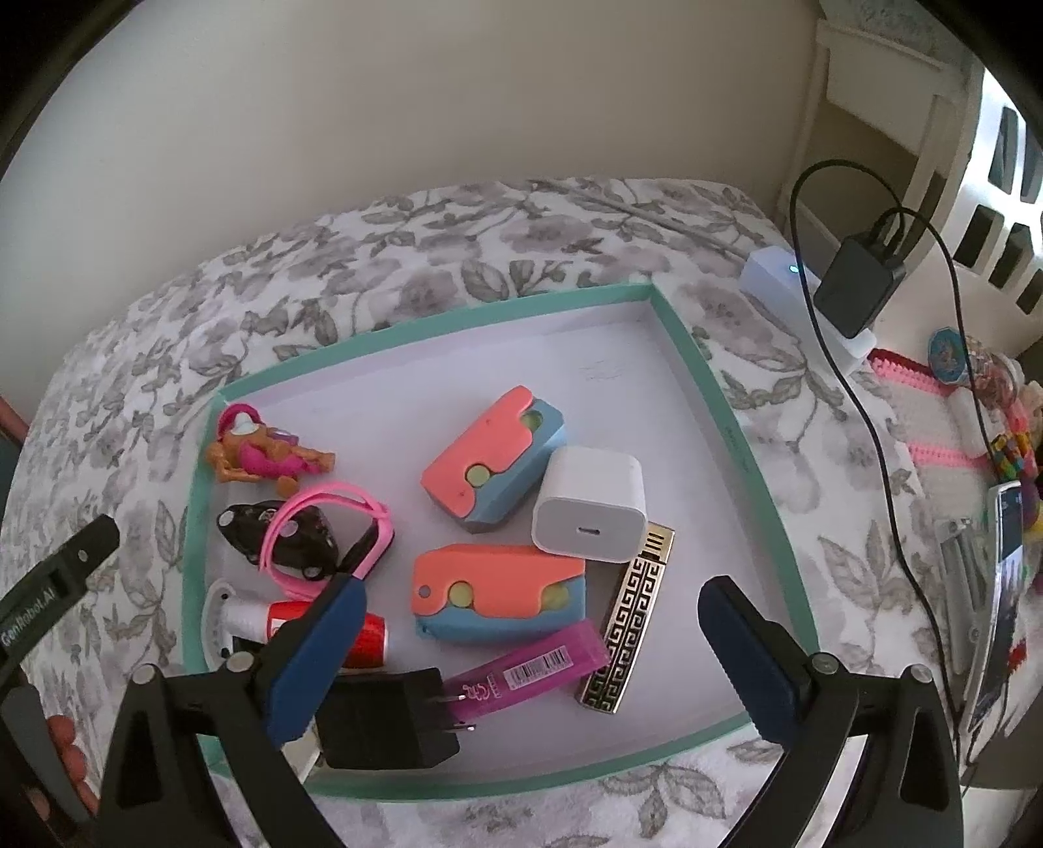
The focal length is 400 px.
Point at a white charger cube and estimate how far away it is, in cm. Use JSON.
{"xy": [590, 503], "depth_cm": 14.0}
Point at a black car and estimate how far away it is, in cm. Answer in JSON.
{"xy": [279, 531], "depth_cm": 14.9}
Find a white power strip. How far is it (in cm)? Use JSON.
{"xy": [777, 280], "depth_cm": 22.8}
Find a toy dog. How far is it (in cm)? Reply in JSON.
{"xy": [259, 453], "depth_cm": 16.9}
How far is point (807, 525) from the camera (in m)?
0.175
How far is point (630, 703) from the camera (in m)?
0.143
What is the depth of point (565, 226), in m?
0.299
